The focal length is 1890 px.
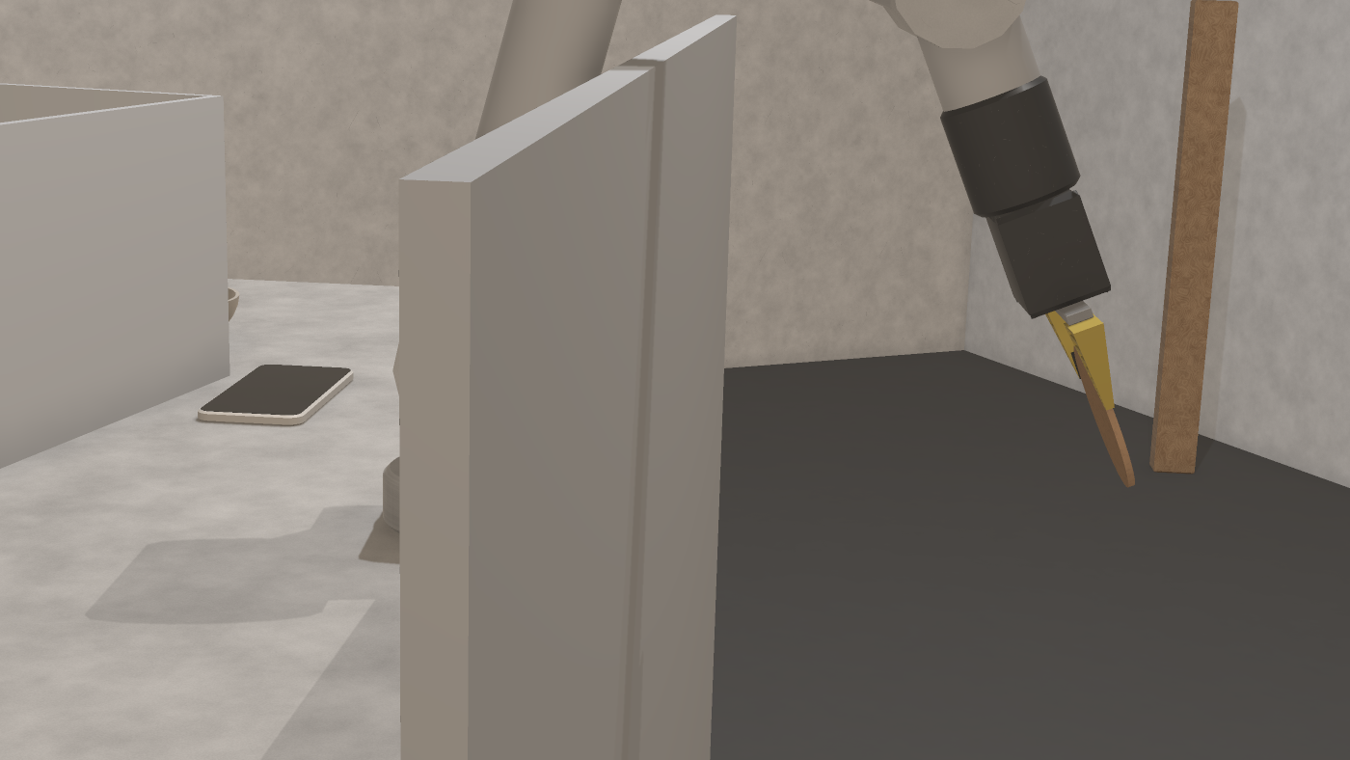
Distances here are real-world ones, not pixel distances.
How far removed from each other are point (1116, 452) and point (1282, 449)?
3.513 metres

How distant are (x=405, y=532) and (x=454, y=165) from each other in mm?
108

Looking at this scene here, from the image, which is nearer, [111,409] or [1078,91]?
[111,409]

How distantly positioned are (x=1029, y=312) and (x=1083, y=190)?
4076 mm

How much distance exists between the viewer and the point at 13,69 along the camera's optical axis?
4292mm

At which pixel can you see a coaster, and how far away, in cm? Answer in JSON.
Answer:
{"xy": [1107, 428], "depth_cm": 111.2}

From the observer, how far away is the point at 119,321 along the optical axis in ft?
4.399

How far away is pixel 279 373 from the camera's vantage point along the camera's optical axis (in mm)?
1475

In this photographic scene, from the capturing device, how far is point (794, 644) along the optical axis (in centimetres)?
318.6

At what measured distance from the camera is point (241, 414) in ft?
4.431

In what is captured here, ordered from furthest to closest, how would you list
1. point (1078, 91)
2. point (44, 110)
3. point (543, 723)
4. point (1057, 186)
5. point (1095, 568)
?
point (1078, 91) → point (1095, 568) → point (44, 110) → point (1057, 186) → point (543, 723)

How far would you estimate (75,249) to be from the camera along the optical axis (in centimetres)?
128.2

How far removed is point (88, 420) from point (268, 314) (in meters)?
0.437

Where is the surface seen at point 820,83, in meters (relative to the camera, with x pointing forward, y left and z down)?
(5.192, -0.398, -0.814)

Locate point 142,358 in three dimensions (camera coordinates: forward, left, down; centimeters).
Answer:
(137.4, 38.7, -1.6)

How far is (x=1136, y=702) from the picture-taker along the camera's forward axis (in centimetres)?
298.2

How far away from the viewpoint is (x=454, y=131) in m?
4.772

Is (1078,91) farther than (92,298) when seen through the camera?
Yes
